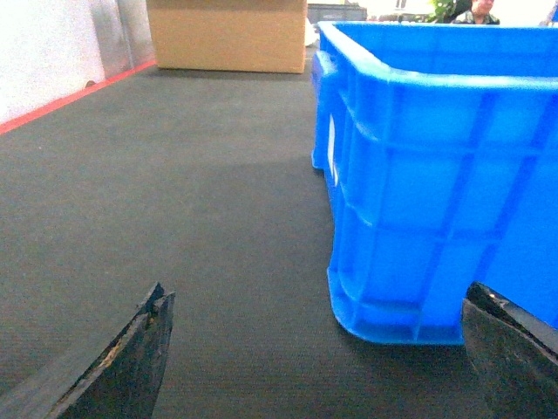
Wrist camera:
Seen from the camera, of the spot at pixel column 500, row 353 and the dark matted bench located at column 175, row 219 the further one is the dark matted bench located at column 175, row 219.
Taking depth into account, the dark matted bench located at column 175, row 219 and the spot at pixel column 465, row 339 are thirty-one centimetres apart.
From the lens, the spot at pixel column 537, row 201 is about eighteen centimetres away.
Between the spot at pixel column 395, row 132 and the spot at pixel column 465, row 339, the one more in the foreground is the spot at pixel column 465, row 339.
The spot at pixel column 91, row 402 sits seven centimetres from the camera.
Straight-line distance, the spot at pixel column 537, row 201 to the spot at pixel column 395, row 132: eight centimetres.
